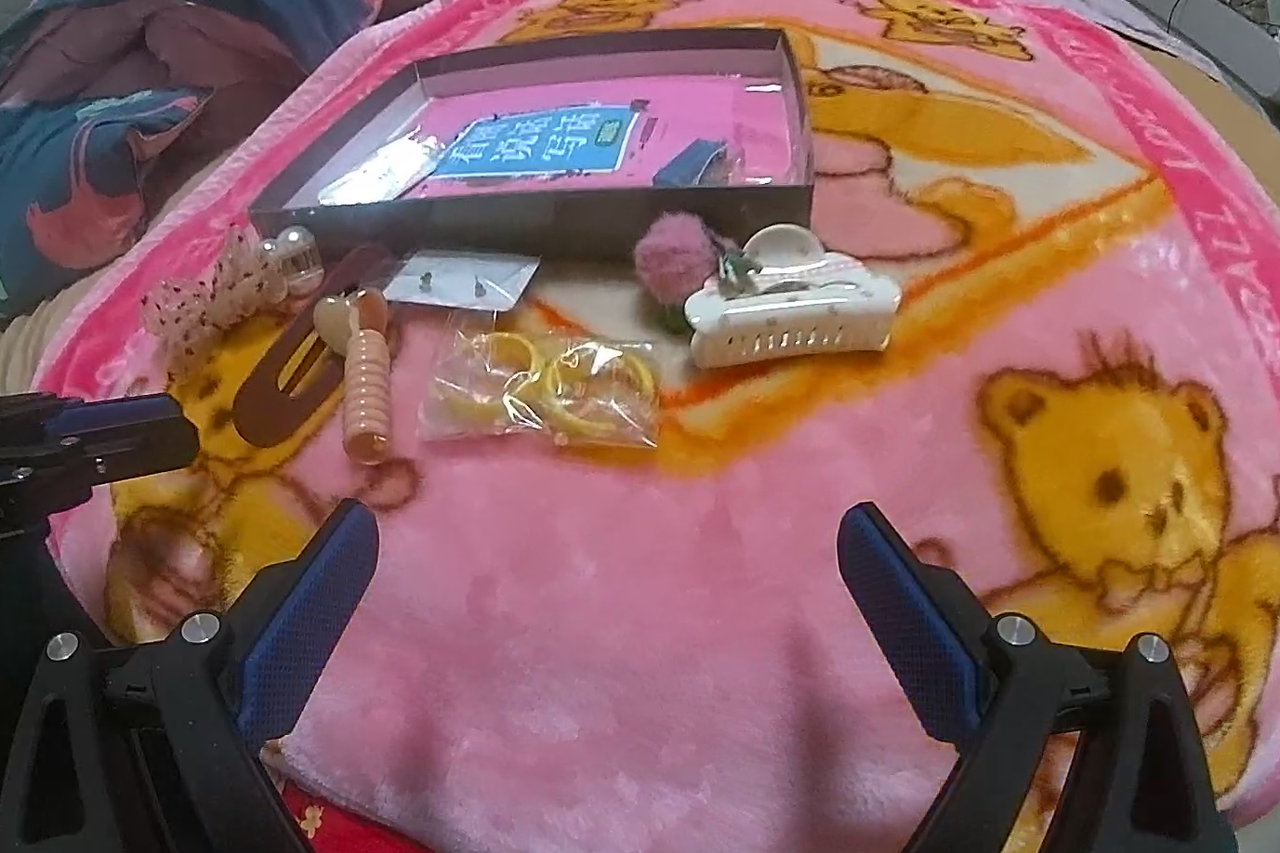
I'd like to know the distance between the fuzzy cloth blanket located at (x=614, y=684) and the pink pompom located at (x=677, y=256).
14.1 cm

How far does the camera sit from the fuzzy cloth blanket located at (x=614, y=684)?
13.5 cm

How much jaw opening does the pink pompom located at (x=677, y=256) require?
3.1 cm

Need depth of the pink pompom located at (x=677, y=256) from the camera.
20.1 cm

